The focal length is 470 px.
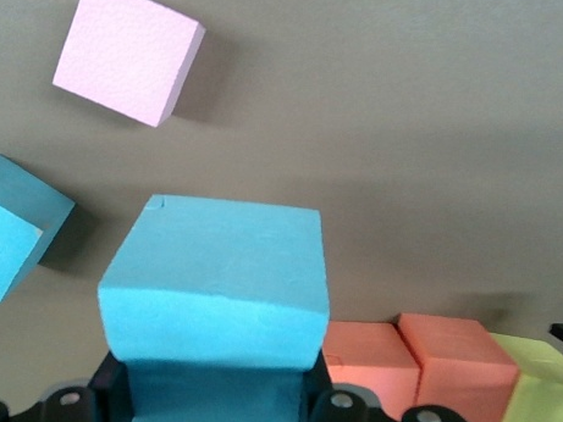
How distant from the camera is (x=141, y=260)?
13.3 cm

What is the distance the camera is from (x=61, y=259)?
336mm

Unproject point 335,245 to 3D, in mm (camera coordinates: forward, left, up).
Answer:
(352, -39, -25)

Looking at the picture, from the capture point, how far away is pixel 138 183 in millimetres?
324

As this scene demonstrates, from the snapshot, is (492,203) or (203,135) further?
(492,203)

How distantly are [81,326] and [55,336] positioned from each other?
0.022 metres

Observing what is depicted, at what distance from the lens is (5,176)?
29.1cm

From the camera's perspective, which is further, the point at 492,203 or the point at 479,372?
the point at 492,203

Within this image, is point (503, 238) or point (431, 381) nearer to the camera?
point (431, 381)

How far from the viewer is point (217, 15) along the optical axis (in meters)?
0.293

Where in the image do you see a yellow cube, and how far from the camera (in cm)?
(551, 394), 33.5 cm

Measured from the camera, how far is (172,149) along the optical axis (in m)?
0.318

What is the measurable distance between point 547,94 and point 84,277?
1.151 feet

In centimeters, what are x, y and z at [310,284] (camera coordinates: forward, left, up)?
(13.2, -0.8, -2.0)

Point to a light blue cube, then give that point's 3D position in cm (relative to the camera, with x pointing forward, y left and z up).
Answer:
(215, 306), at (12.3, 1.7, -2.5)

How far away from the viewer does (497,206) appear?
35.4 cm

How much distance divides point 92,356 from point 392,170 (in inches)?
10.59

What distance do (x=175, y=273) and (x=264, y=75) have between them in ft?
0.686

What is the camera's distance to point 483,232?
1.179 feet
